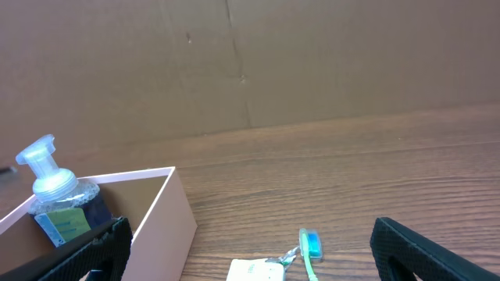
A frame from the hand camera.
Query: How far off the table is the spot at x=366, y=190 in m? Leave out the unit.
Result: 0.000
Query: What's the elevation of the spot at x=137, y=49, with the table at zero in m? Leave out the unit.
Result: 0.233
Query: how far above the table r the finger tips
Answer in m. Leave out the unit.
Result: 0.184
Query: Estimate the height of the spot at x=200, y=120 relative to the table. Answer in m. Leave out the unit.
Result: 0.040
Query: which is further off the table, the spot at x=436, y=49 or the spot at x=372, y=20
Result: spot at x=372, y=20
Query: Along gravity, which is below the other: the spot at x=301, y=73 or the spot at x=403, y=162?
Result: spot at x=403, y=162
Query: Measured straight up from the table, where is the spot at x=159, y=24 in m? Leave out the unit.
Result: 0.276
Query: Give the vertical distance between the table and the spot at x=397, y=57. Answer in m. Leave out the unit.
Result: 0.124
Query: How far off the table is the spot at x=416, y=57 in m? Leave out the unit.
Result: 0.118
